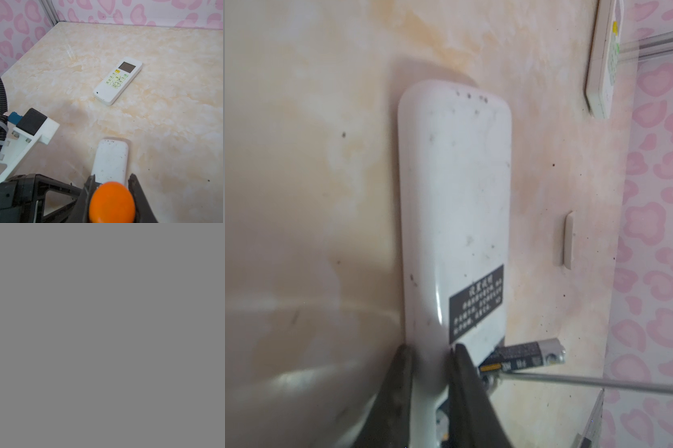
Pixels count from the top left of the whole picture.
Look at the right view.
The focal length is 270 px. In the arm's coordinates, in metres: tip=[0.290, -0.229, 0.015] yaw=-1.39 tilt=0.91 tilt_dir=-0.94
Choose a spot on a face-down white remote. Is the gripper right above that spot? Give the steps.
Face-down white remote: at (455, 216)
Spot straight below the gripper: (426, 362)
Error right in the image ~ 0.006 m
Error up in the image ~ 0.049 m
Image right, in the arm's axes = (cos(yaw), sin(yaw)) = (cos(-1.39), sin(-1.39)) = (0.180, -0.984)
Image up, in the arm's axes = (-sin(yaw), cos(yaw)) = (0.984, 0.180)
Move = error right * image right + error up * image up = 0.006 * (0.180, -0.984) + 0.049 * (0.984, 0.180) = (0.049, 0.003) m
Goal = tip + move = (0.290, -0.229) + (0.049, 0.003) = (0.339, -0.226) m
Distance to move = sqrt(0.049**2 + 0.003**2) = 0.049 m
Lined up (within 0.02 m)? 0.049 >= 0.02, so no
